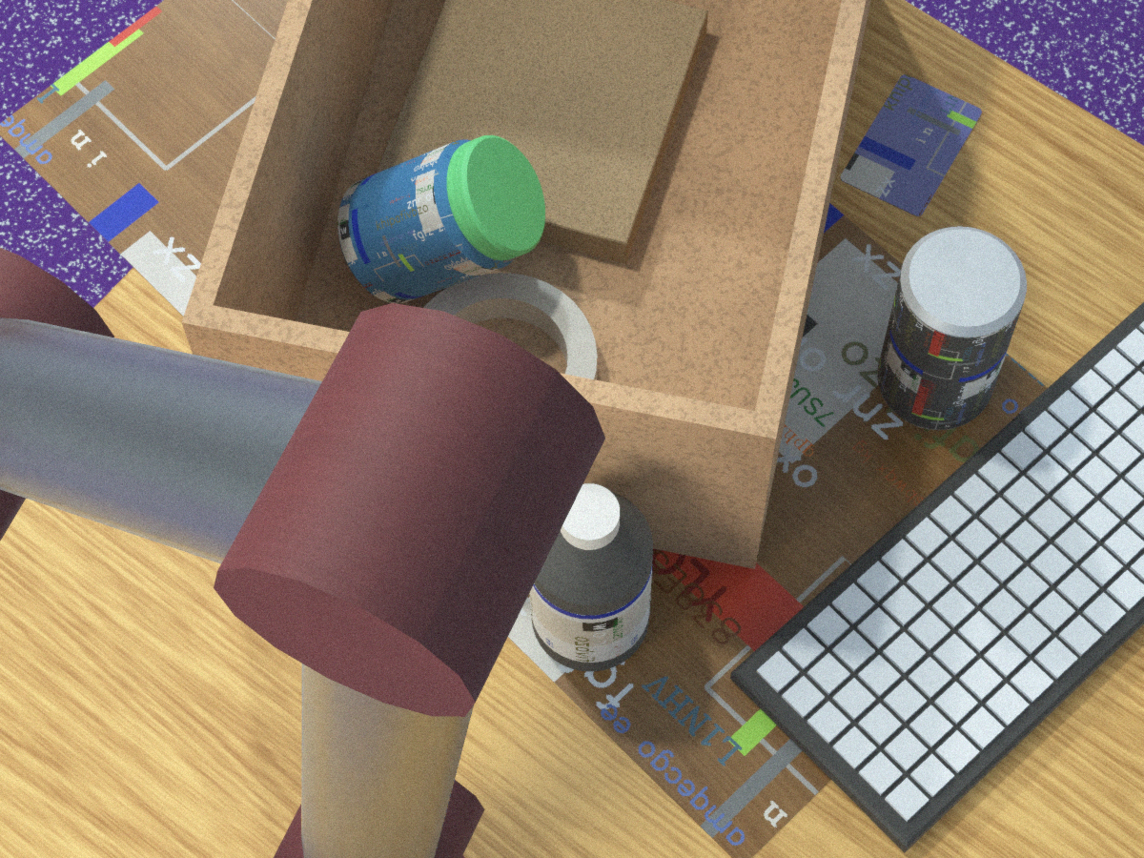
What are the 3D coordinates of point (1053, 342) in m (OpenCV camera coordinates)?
(0.277, -0.050, 1.346)

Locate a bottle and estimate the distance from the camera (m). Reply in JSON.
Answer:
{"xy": [595, 583], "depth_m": 1.166}

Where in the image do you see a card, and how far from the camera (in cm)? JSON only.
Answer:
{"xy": [910, 145], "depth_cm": 140.2}

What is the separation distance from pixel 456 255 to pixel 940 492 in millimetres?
296

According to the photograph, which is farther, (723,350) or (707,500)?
(723,350)

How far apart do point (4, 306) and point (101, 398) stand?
12.3 centimetres

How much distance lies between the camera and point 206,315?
116.6cm

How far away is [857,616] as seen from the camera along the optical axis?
1.26 m

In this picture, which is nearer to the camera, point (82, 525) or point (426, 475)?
point (426, 475)

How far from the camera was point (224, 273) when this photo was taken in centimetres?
117.8

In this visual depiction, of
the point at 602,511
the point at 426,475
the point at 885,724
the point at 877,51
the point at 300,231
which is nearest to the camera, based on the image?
the point at 426,475

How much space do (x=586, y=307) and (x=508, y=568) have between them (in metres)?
0.76

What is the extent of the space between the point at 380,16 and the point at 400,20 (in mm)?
24

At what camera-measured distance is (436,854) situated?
1032 mm

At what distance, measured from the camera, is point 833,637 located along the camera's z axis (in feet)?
4.11

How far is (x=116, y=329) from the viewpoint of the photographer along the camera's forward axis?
4.448 feet

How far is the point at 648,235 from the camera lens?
1.37 metres

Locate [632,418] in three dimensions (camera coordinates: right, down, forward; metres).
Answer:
(0.030, -0.005, 1.149)

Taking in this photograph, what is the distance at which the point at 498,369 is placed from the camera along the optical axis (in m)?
0.61
